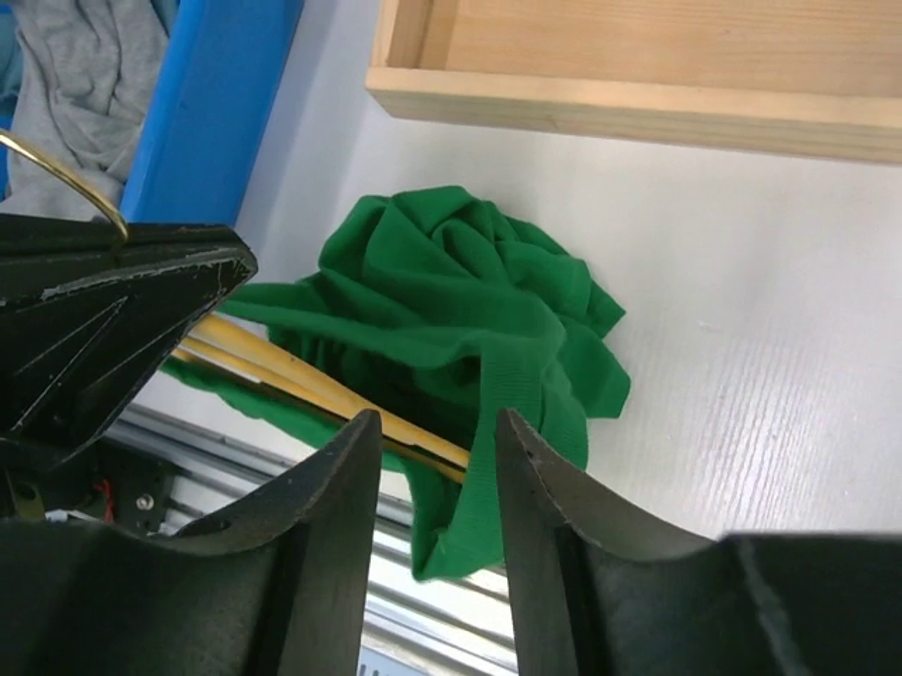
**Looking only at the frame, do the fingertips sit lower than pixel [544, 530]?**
no

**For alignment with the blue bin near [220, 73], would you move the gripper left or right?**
left

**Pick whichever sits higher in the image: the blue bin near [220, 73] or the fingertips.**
the blue bin near [220, 73]

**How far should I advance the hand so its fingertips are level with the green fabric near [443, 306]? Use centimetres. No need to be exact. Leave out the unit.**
15

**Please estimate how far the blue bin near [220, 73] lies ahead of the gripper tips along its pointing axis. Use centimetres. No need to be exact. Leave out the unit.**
31

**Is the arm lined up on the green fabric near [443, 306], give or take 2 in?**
no

